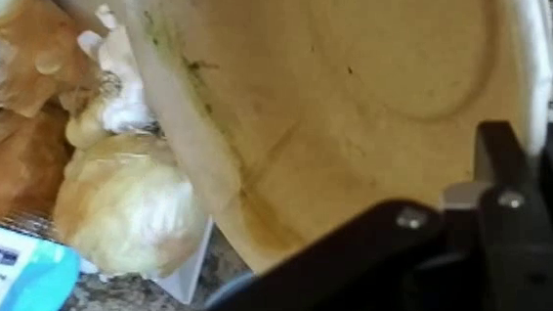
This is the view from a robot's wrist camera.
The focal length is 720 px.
Operator: Which is the more faraway one, the spot at pixel (45, 264) or the spot at pixel (198, 111)?
A. the spot at pixel (198, 111)
B. the spot at pixel (45, 264)
Robot: B
Operator: the camera and the spot at pixel (253, 310) less than 20 cm apart?
A. Yes
B. No
Robot: A
Operator: Check if the spot at pixel (503, 244) is closer to camera than the spot at pixel (80, 130).
A. No
B. Yes
Robot: B
